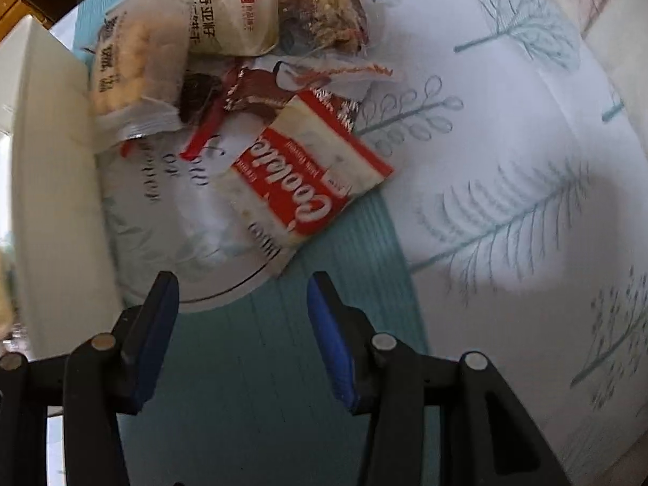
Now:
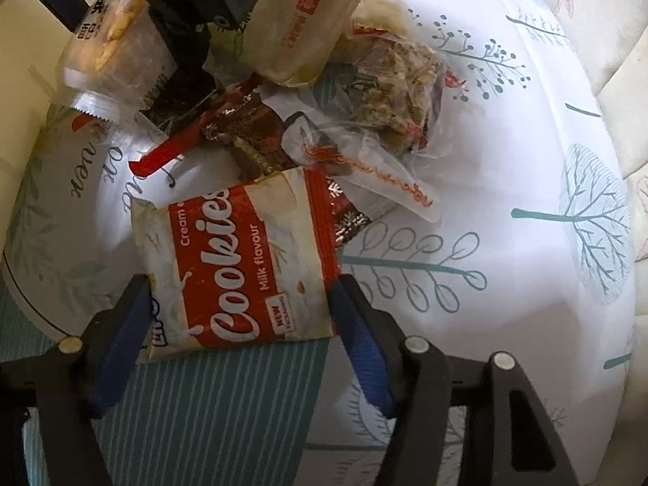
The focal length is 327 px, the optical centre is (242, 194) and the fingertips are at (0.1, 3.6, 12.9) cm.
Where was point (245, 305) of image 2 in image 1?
[311, 191]
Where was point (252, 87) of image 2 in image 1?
[240, 66]
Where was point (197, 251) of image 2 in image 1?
[263, 178]
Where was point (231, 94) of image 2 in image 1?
[227, 80]
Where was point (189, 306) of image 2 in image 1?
[278, 213]
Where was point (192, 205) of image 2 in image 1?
[244, 155]
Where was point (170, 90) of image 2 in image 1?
[185, 96]
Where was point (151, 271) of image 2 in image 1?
[244, 208]
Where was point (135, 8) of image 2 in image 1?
[144, 49]
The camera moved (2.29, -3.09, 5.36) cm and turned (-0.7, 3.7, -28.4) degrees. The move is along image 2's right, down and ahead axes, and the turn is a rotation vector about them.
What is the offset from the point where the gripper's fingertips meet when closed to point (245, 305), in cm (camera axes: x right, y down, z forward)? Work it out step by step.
Same point in image 1: (311, 191)
Lens distortion: small
With the camera's turn undone = (311, 191) rotated by (0.7, -3.7, 28.4) degrees = (284, 215)
Disparity in y = 215 - 305 = -90 px
Pixels from centre = 215 - 194 = 21 px
Depth = (focal length × move down - pixels from centre × move ahead) / disparity = (327 × (-3.09) - 21 × 5.36) / (-90) = (-1010.43 - 112.56) / (-90) = -1122.99 / (-90) = 12.5 cm
Right of the camera ≈ 0.1 cm
Down from the camera ≈ 4.4 cm
Offset = (right, down, depth) - fingertips = (0.1, 4.4, 12.5) - (0.1, 3.6, 12.9) = (0.0, 0.8, -0.4) cm
Between the fingers? yes
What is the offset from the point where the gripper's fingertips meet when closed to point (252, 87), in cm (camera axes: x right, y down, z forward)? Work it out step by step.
Same point in image 1: (240, 66)
Lens distortion: too large to triangulate
Estimated depth ≈ 15.4 cm
Right of the camera ≈ 0.5 cm
Down from the camera ≈ -5.2 cm
Offset = (right, down, depth) - fingertips = (0.5, -5.2, 15.4) - (0.1, 3.6, 12.9) = (0.4, -8.8, 2.5) cm
Between the fingers? no
